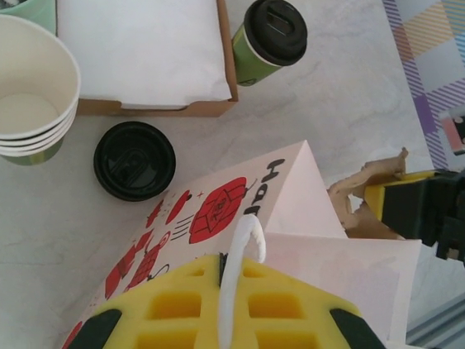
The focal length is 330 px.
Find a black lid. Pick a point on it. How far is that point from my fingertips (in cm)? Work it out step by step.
Where the fingertips would meet: pixel (225, 274), depth ~ 9.3 cm
Black lid: pixel (134, 159), depth ~ 37.6 cm
Forward = object depth - fingertip depth = 37.6 - 9.3 = 28.3 cm
Right of the fingertips ~ -10.3 cm
Down from the fingertips ~ -2.6 cm
Distance = sqrt(forward**2 + right**2 + down**2) = sqrt(28.3**2 + (-10.3)**2 + (-2.6)**2) = 30.2 cm
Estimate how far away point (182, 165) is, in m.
0.42
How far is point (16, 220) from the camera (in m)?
0.33
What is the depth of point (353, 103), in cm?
59.1
